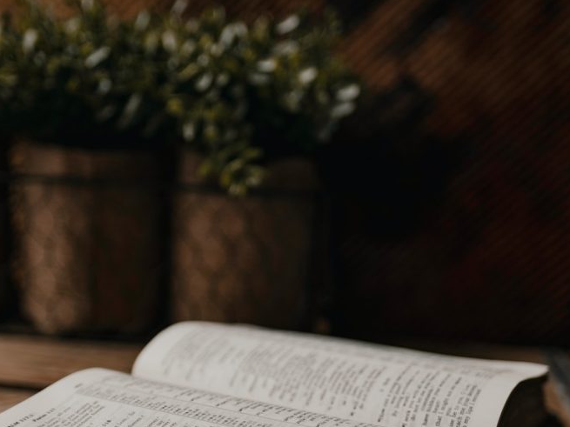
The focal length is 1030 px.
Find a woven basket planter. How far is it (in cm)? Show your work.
Location: (88, 237)
Endpoints: (76, 149), (101, 330)
Size in the image = √((101 − 76)² + (330 − 149)²) = 183 px
Actual size ≈ 12.2 cm
Depth = focal length × actual size ÷ size in the image = 1030 × 12.2 ÷ 183 = 68.7 cm
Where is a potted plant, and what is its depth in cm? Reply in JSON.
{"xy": [88, 167], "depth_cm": 67.2}
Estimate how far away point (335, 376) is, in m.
0.511
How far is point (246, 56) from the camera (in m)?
0.635
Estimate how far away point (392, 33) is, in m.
0.754
